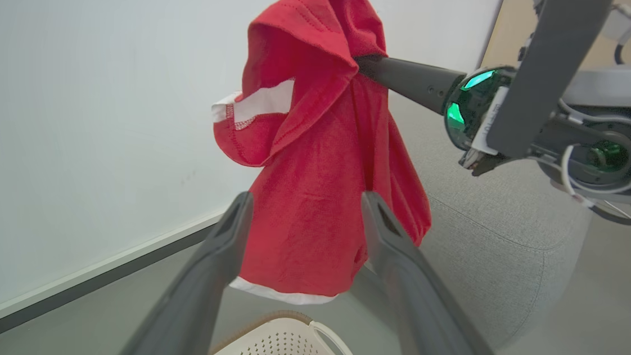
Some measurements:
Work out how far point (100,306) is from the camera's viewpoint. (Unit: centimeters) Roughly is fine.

53 centimeters

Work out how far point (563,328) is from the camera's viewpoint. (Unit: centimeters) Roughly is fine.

57 centimeters

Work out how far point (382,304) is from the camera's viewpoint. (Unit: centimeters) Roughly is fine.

60 centimeters

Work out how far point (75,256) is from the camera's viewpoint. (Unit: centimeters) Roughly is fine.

52 centimeters

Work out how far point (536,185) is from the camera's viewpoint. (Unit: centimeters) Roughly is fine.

44 centimeters

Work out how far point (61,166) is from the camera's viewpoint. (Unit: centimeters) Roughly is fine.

44 centimeters

